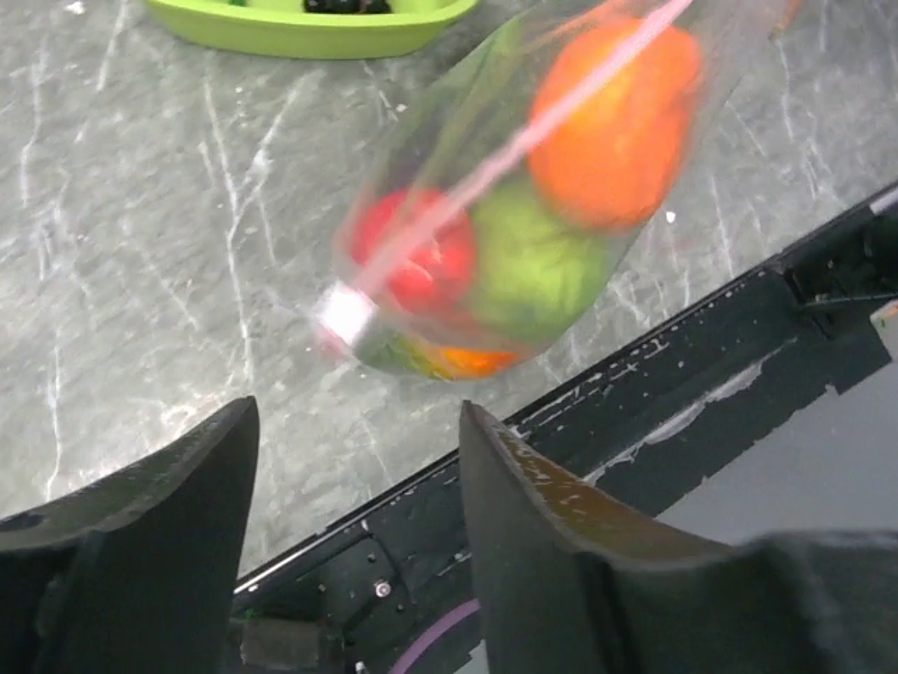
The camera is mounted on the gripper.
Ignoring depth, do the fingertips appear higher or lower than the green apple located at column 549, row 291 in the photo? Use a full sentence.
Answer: The fingertips are lower in the photo.
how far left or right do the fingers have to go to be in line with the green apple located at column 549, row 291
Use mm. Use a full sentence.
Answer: Measured sideways from the fingers, the position of the green apple located at column 549, row 291 is 82 millimeters right.
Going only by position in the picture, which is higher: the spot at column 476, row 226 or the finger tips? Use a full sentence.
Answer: In the picture, the spot at column 476, row 226 appears higher than the finger tips.
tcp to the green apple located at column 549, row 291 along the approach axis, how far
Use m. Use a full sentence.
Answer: Looking down the gripper's axis, the fingertips are behind the green apple located at column 549, row 291 by 0.117 meters.
